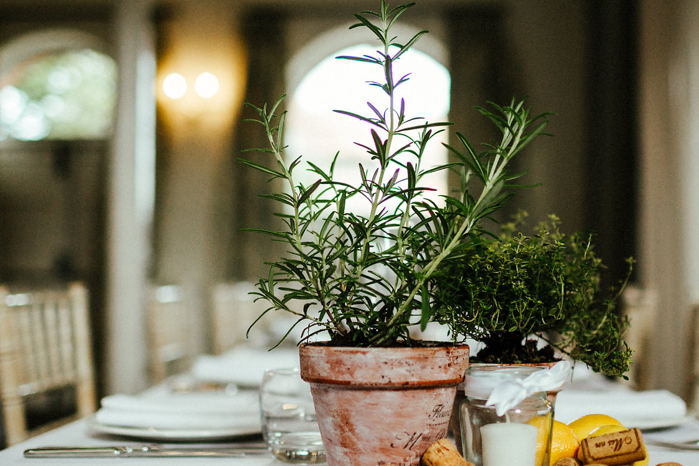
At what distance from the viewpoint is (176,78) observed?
4.84 metres

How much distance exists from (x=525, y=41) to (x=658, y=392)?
3878 millimetres

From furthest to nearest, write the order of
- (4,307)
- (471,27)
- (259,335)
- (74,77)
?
(74,77) > (471,27) > (259,335) > (4,307)

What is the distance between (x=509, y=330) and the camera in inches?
22.7

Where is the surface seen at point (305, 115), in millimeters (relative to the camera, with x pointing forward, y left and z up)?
(5226, 354, 959)

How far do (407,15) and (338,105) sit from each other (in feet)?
3.14

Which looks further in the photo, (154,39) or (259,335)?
(154,39)

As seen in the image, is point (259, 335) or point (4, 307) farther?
point (259, 335)

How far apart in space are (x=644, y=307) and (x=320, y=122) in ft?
12.2

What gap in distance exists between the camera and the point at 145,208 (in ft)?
11.8

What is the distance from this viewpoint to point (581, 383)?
1.33m

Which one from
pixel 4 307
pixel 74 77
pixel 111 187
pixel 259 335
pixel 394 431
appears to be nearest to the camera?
pixel 394 431

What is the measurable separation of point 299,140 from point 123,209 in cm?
201

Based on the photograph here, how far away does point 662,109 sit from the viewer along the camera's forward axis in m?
3.29

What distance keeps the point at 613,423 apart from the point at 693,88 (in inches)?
115

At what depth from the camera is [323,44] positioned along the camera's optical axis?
4.96m

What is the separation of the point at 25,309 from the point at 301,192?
1175 mm

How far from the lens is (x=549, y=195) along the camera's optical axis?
416cm

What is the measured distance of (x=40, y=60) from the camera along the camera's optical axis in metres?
5.71

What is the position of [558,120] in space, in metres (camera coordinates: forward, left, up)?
(4.18, -1.42, 0.76)

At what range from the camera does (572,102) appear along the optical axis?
418cm

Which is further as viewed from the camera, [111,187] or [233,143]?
[233,143]

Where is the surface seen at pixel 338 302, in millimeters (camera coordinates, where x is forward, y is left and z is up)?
(533, 9, -59)
